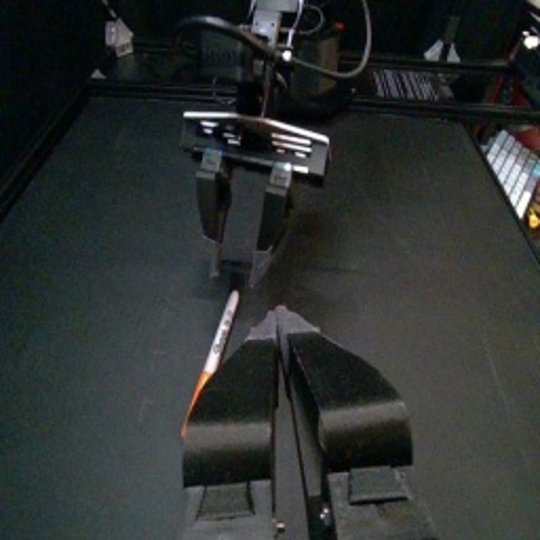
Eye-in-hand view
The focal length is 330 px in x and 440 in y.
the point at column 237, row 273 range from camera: 42.5 cm.
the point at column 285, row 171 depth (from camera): 32.0 cm.
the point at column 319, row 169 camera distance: 32.3 cm.
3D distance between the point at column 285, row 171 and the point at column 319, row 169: 3.3 cm.
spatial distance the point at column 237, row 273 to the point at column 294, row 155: 14.7 cm.
